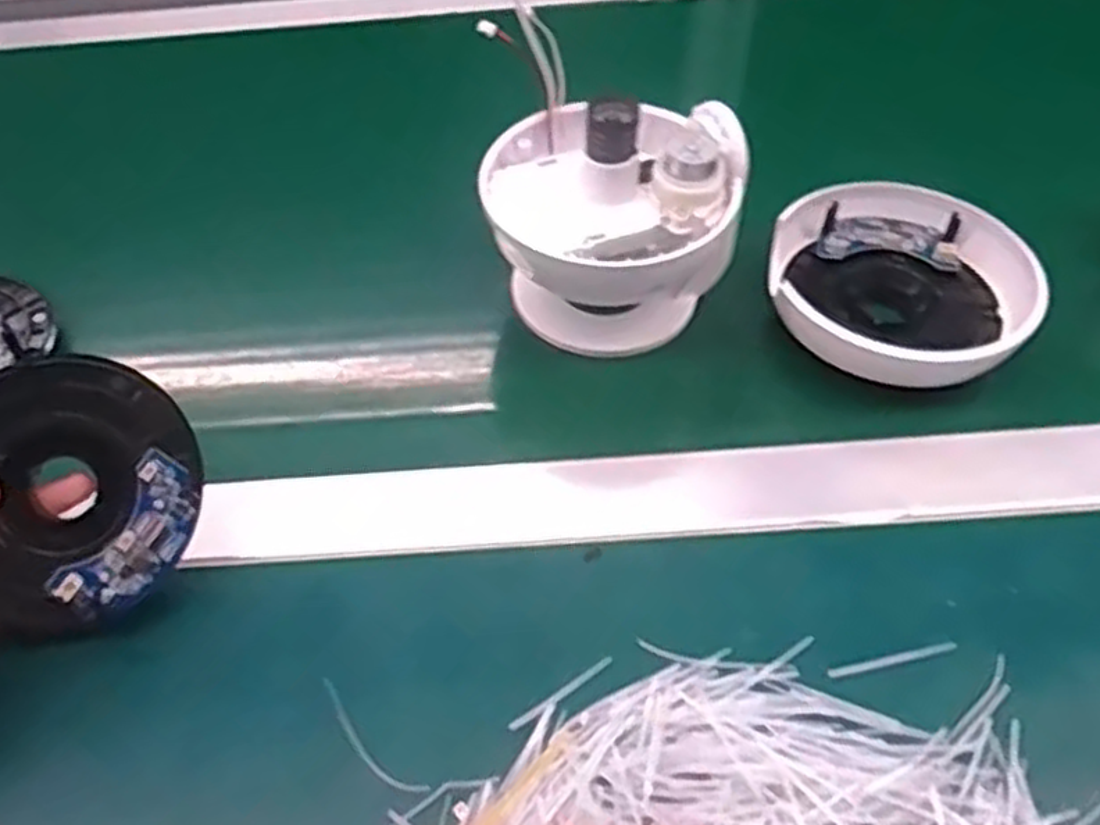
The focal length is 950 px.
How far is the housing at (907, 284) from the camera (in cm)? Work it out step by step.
Opposite edges: (766, 284), (1049, 284)
True size: about 13.6 cm
Apparent size = 1049 - 766 = 283 px
Depth = focal length * true size / apparent size = 950 * 13.6 / 283 = 45.7 cm
